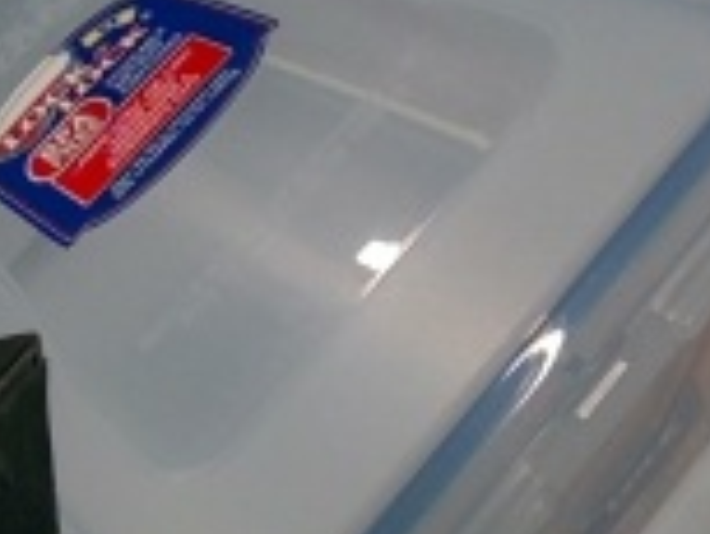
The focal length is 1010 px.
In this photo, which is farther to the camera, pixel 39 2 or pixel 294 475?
pixel 39 2

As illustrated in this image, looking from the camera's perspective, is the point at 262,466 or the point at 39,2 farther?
the point at 39,2

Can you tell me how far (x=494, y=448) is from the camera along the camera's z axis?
10.9cm

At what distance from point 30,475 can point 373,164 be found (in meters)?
0.070

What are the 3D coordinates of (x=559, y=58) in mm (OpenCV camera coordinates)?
(27, -28, 137)

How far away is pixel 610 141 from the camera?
4.92 inches

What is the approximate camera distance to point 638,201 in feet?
0.389

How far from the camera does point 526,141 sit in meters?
0.130

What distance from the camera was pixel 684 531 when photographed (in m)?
0.166

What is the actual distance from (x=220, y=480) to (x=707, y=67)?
0.078 m

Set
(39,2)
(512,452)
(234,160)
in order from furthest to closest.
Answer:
(39,2) → (234,160) → (512,452)

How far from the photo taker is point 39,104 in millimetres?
185

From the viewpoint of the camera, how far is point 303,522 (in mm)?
111

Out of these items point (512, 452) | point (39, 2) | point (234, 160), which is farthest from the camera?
point (39, 2)

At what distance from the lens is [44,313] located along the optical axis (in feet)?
0.493

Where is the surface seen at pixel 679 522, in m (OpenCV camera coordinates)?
(0.054, 0.043, 0.167)

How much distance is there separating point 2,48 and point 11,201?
0.158 ft

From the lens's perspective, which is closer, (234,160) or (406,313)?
(406,313)

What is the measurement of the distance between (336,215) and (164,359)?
30 mm

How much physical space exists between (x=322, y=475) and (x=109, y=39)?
0.107 metres

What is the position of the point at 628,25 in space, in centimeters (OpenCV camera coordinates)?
(3.6, -3.1, 13.5)

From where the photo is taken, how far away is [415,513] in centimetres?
10.7

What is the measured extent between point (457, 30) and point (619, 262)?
5.0 centimetres
